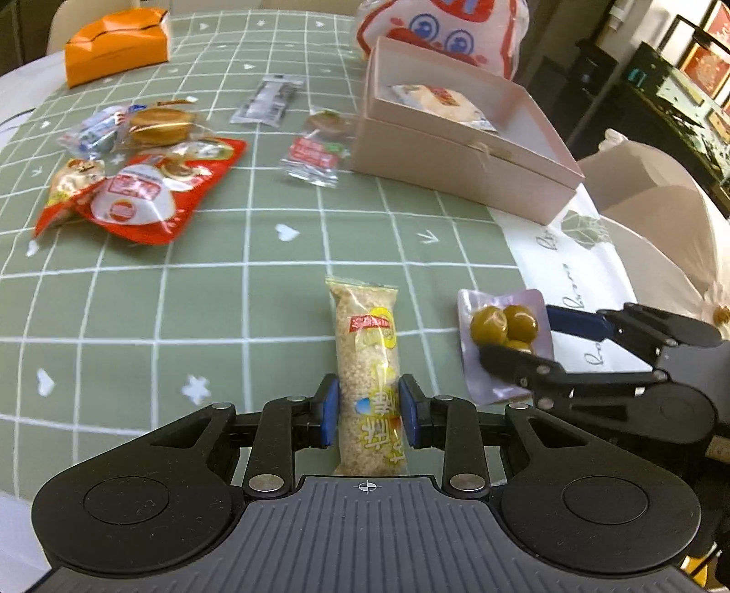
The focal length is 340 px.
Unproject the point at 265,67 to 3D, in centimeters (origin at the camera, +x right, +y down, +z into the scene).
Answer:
(-12.5, -29.0, 33.8)

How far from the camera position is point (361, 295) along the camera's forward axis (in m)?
0.164

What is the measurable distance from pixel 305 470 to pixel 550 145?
0.357 meters

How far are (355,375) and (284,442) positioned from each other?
0.070 metres

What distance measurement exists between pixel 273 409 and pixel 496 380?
0.144 m

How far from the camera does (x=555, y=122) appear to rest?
1.708 meters

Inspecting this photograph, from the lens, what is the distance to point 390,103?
0.215 m

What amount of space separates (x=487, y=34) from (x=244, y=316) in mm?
417

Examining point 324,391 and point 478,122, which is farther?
point 478,122

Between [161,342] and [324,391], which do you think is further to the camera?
[161,342]

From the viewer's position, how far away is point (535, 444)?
7.0 centimetres

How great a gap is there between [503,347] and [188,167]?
0.234 metres

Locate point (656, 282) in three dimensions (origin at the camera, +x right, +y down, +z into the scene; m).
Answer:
(0.351, -0.023, 0.302)

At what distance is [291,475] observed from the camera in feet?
0.209

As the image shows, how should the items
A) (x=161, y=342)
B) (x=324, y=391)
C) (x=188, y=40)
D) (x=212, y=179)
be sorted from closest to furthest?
(x=324, y=391)
(x=161, y=342)
(x=212, y=179)
(x=188, y=40)

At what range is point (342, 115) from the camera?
304 millimetres

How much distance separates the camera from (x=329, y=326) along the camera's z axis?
0.186 meters

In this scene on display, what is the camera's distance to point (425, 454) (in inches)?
6.12

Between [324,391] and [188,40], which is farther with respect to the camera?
[188,40]

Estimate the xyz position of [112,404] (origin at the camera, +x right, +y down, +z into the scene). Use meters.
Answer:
(-0.129, 0.053, 0.133)

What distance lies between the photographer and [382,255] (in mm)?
220

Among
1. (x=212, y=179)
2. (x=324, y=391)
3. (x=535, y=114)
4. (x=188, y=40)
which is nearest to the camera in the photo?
(x=324, y=391)

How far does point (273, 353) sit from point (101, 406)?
100 millimetres
